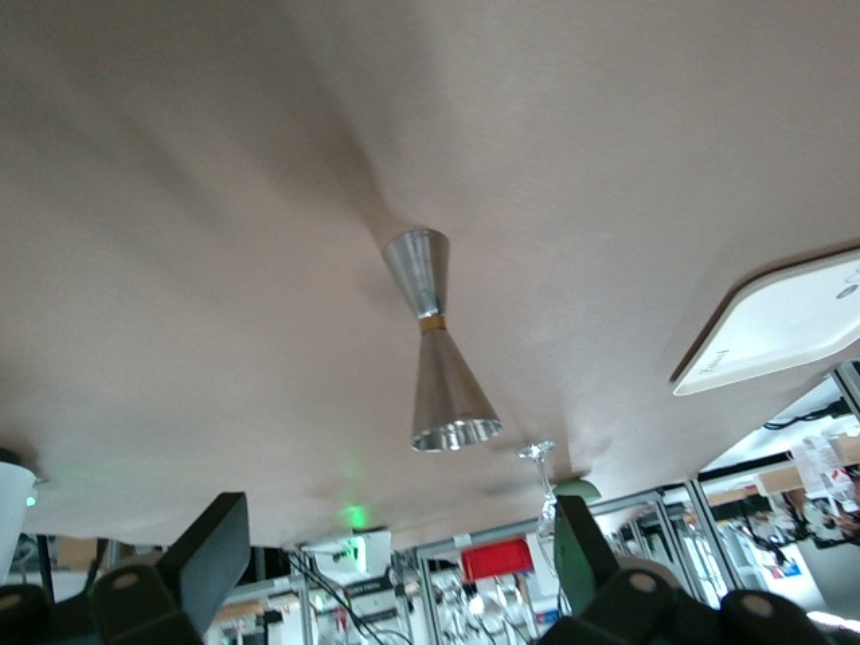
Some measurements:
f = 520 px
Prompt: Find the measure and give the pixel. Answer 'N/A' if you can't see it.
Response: (x=433, y=355)

